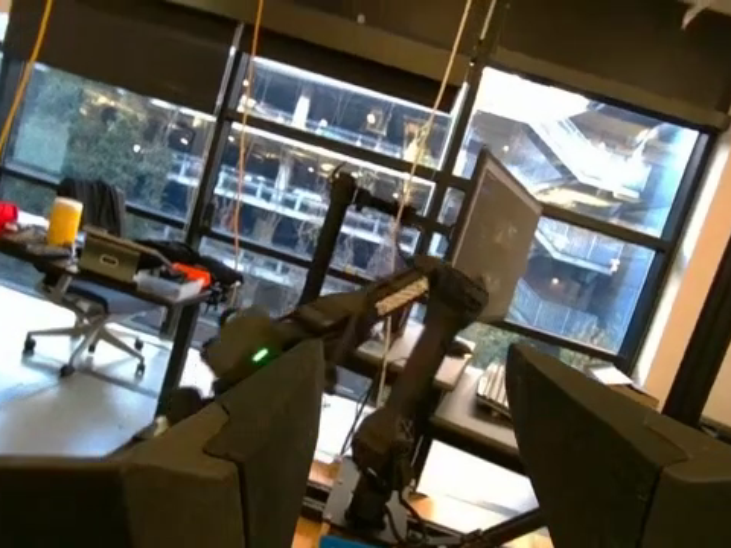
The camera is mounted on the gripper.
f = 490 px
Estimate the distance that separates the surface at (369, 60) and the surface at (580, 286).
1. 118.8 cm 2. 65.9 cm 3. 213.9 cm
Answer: 3.
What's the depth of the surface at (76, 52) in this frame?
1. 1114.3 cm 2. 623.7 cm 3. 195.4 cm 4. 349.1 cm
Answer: 4.
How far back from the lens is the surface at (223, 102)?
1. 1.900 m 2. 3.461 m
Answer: 2.
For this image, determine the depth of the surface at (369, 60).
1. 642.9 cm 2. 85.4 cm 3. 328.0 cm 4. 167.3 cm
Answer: 3.
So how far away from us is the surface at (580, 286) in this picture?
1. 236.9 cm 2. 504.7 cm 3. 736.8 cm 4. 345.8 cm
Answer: 4.
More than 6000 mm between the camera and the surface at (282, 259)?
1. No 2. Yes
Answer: 1.
